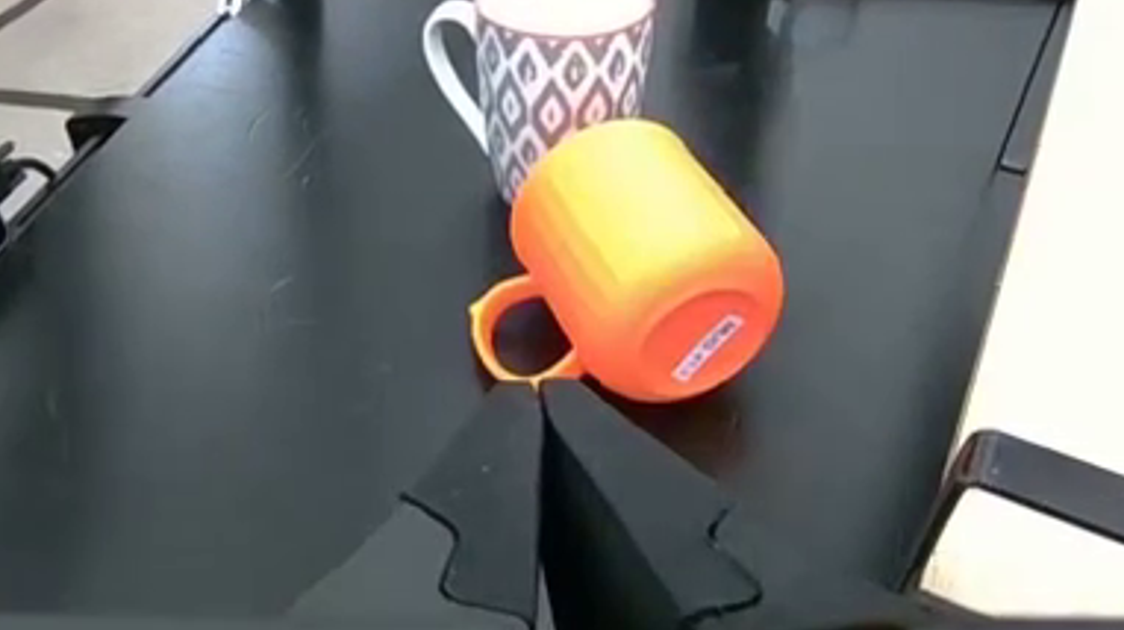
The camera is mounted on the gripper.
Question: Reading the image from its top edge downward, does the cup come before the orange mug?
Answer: yes

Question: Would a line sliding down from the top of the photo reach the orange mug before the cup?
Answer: no

